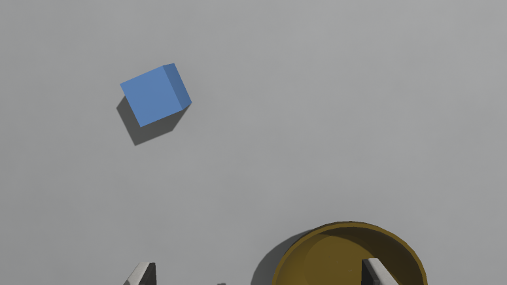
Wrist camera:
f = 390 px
sideways alignment to the cube: 7 centimeters left
the bowl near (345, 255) left-right offset from the fingertips: 8 centimeters right
pixel (441, 160) horizontal offset from tool tip: 15 centimeters right
fingers-to-cube vertical offset, tool frame: 6 centimeters up
gripper advance to level with the cube: 14 centimeters
depth to the bowl: 33 centimeters
